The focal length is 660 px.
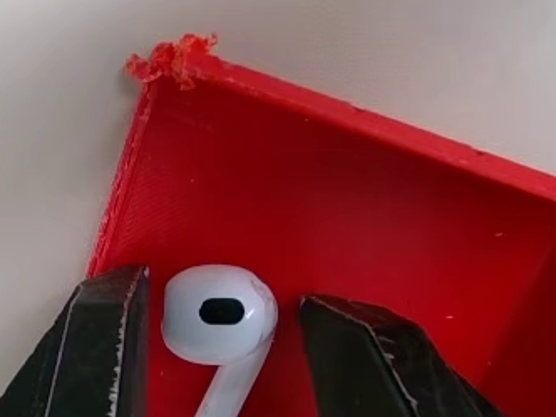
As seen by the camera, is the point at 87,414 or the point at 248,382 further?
the point at 248,382

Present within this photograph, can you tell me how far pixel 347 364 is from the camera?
3.28 inches

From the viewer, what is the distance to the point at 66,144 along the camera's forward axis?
92 millimetres

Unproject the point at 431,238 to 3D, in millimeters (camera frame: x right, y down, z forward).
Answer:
(24, 5, 108)

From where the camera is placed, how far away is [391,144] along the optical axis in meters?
0.082

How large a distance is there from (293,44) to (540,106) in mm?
38

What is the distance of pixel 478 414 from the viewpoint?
0.228 ft

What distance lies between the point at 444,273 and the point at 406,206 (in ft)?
0.044

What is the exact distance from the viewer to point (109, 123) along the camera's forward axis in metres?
0.092

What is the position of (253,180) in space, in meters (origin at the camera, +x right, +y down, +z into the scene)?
(-0.004, -0.004, 0.102)

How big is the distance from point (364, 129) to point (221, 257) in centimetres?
3.3

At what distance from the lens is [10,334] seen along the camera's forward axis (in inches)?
3.78

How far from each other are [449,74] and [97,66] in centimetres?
5.0

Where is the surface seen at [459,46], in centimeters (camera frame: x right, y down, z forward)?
(2.5, -2.3, 10.0)

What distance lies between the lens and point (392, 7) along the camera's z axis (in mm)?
97

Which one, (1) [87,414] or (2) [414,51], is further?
(2) [414,51]

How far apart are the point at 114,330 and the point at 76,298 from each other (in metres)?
0.015

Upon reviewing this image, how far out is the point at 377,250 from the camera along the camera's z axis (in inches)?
4.20

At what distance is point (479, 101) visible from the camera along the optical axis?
10.2 cm
